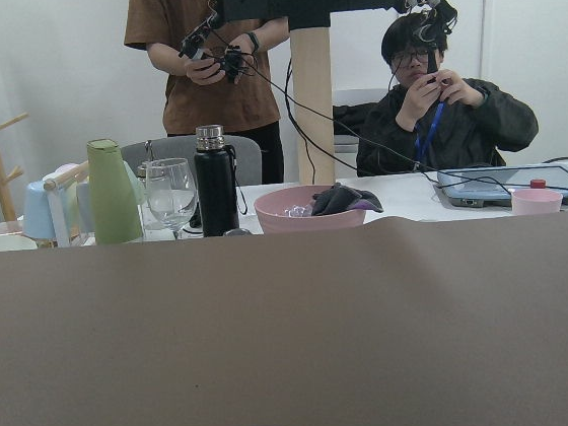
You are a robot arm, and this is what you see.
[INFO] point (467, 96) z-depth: 50.8 in
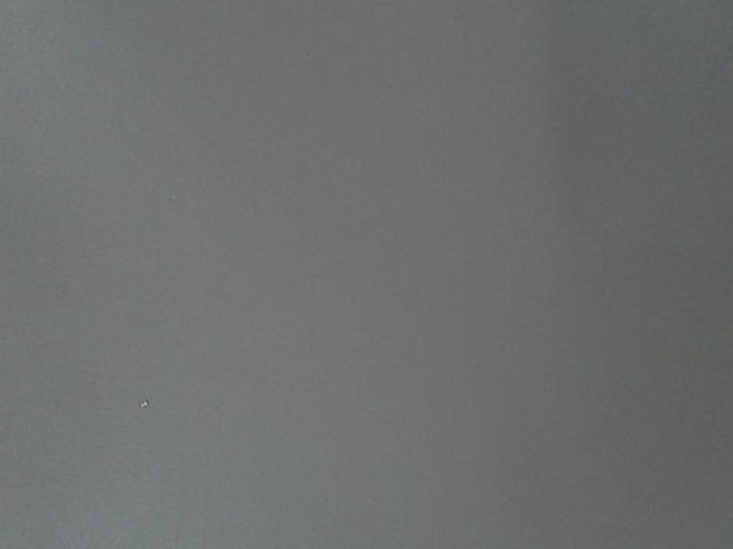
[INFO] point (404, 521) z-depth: 14.2 in
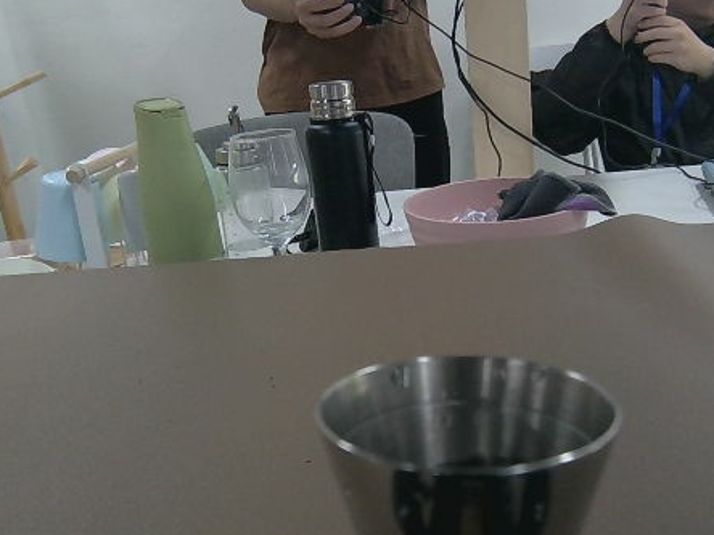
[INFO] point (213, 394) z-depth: 16.1 in
